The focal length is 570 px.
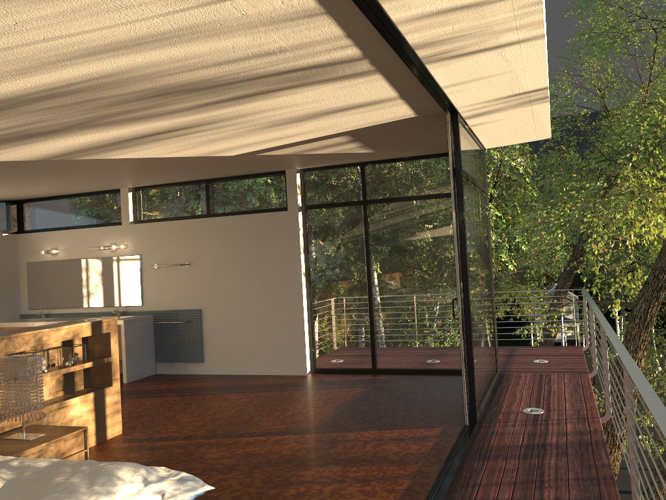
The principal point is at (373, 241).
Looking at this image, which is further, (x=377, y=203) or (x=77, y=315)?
(x=77, y=315)

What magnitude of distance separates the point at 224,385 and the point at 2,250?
4.07 m

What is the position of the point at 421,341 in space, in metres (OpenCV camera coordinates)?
(0.54, 1.14, 6.54)

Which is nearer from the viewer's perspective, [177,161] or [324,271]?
[177,161]

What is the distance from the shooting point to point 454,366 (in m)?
6.43

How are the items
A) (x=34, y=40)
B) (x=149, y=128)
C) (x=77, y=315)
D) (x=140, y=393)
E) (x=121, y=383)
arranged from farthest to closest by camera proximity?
(x=77, y=315) → (x=121, y=383) → (x=140, y=393) → (x=149, y=128) → (x=34, y=40)

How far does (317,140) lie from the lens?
184 inches

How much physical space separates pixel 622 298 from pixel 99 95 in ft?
135

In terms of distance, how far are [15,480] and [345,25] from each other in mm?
2373

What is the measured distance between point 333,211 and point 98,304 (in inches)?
141

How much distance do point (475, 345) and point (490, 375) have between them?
981 mm

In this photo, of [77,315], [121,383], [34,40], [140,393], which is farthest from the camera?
[77,315]

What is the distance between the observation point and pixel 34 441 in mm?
3538

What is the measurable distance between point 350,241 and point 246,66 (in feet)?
13.0

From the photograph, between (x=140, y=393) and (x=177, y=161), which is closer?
(x=177, y=161)

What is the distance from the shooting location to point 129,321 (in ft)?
23.3

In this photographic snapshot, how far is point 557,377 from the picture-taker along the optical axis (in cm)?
594

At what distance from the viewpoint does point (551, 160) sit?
10.2 metres

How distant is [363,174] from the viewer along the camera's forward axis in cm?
676

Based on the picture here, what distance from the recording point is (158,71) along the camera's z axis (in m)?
2.81

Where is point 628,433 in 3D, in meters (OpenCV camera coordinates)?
(1.30, 0.98, 2.93)

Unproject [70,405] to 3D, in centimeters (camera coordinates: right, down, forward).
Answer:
(-229, 124, 435)

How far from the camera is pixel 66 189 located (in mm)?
7003
